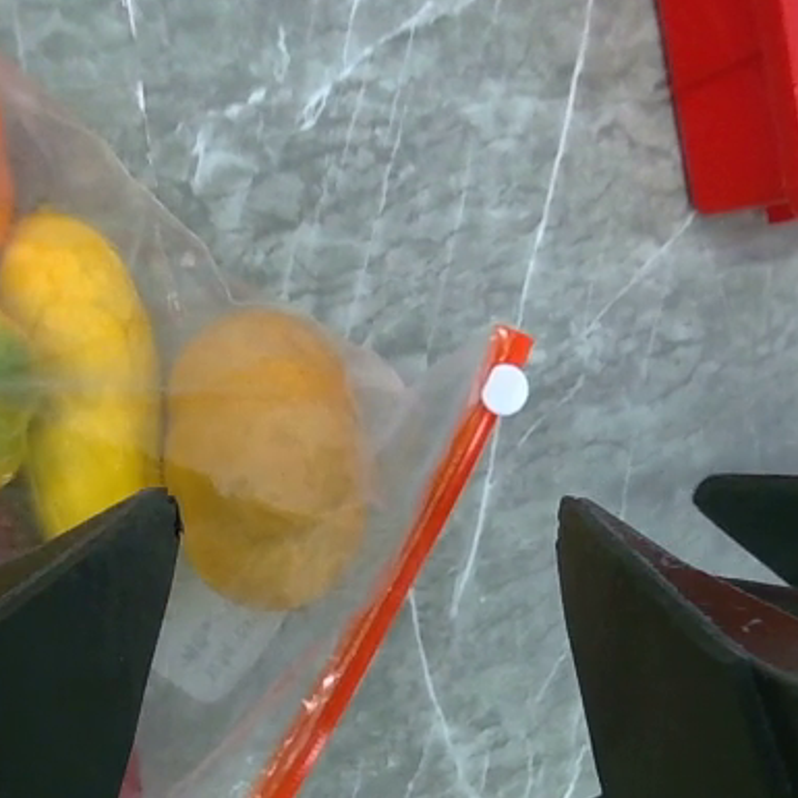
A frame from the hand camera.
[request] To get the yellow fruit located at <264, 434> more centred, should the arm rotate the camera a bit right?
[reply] no
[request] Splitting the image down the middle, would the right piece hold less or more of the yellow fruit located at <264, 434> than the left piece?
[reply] less
